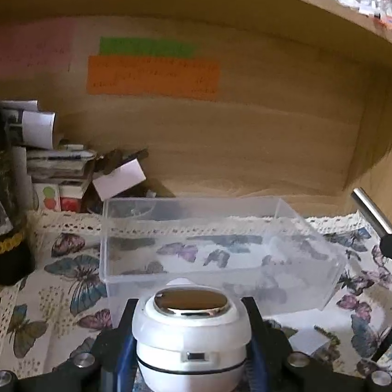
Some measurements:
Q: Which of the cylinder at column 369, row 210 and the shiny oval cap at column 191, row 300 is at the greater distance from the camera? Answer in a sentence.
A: Between the cylinder at column 369, row 210 and the shiny oval cap at column 191, row 300, the one lying at greater depth is the cylinder.
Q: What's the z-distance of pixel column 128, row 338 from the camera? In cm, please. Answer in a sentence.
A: From the viewpoint of this photo, pixel column 128, row 338 is 8.1 centimetres away.
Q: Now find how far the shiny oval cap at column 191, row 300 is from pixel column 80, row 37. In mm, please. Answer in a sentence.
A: The direct distance between pixel column 80, row 37 and the shiny oval cap at column 191, row 300 works out to 426 millimetres.
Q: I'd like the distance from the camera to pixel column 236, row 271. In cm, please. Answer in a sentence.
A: The distance between the lens and pixel column 236, row 271 is 24.4 centimetres.
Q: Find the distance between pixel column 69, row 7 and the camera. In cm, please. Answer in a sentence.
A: Pixel column 69, row 7 appears at a camera distance of 29.4 centimetres.
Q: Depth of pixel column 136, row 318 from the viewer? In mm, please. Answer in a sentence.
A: Pixel column 136, row 318 appears at a camera distance of 87 millimetres.
